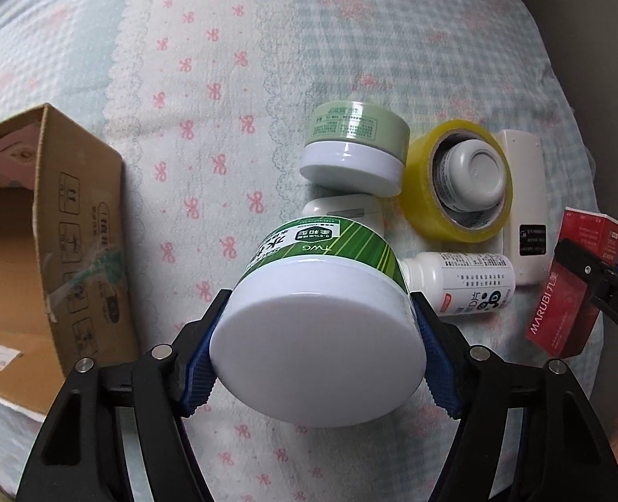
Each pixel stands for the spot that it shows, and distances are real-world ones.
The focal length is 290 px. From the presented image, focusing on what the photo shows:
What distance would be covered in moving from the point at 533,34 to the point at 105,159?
549mm

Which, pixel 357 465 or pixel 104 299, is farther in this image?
pixel 357 465

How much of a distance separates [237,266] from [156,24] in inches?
9.64

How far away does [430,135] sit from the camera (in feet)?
0.599

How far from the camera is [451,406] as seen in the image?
0.066 m

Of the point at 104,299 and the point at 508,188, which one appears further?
the point at 508,188

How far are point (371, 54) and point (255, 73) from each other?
0.348 feet

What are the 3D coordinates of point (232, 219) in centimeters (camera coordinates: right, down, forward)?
(-5.6, -2.2, 20.3)

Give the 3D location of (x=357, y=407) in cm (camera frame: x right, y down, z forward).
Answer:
(1.6, 5.5, 8.9)

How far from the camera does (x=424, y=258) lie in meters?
0.192

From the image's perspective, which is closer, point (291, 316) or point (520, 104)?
point (291, 316)

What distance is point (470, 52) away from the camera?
225 mm

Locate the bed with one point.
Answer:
[228,51]

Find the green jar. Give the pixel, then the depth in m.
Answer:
[322,310], 0.076 m

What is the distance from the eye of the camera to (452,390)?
6.6 centimetres

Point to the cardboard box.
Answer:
[41, 235]

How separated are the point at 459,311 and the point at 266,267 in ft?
0.560

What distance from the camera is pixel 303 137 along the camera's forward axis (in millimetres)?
207

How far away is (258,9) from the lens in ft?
0.644

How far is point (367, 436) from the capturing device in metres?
0.214
